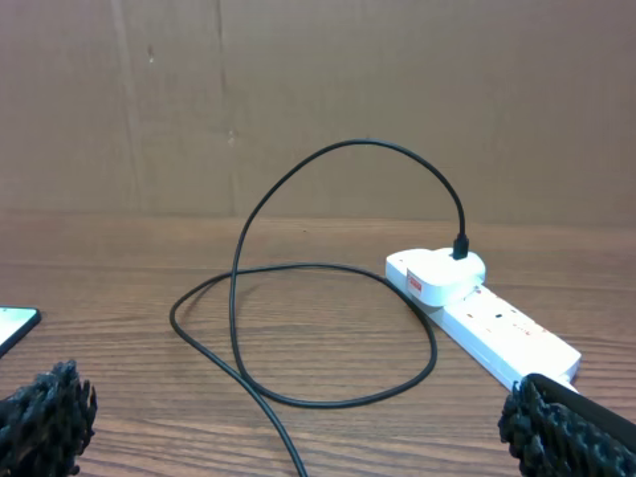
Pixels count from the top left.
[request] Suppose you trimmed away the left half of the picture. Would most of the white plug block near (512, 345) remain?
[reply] yes
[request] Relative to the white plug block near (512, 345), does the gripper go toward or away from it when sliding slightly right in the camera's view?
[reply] toward
